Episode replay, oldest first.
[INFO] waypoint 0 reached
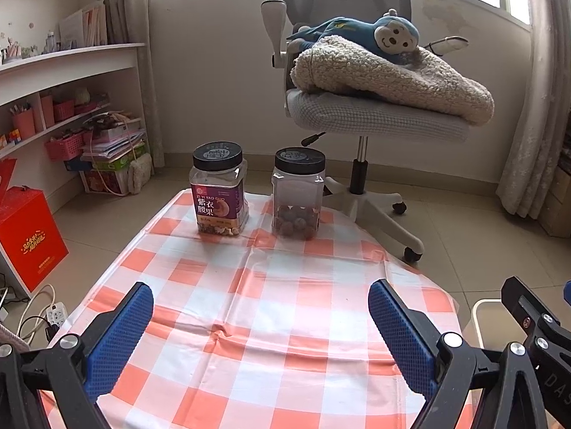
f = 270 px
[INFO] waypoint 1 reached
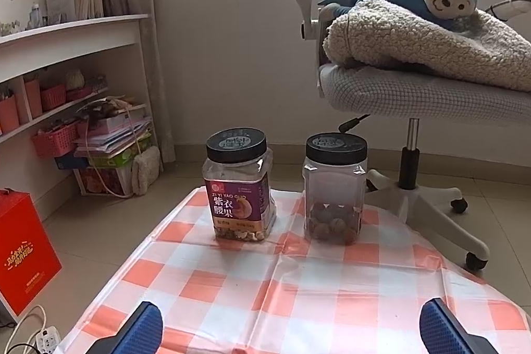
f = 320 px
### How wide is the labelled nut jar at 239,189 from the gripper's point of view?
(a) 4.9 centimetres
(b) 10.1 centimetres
(b)

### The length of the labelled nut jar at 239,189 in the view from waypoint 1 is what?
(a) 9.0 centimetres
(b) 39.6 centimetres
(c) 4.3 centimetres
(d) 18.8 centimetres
(d)

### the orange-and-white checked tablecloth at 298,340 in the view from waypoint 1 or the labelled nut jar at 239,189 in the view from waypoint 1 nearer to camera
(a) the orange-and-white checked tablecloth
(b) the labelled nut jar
(a)

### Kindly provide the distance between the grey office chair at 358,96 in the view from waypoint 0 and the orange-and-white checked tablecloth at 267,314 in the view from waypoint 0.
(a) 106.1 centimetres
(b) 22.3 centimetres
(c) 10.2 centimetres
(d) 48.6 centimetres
(d)

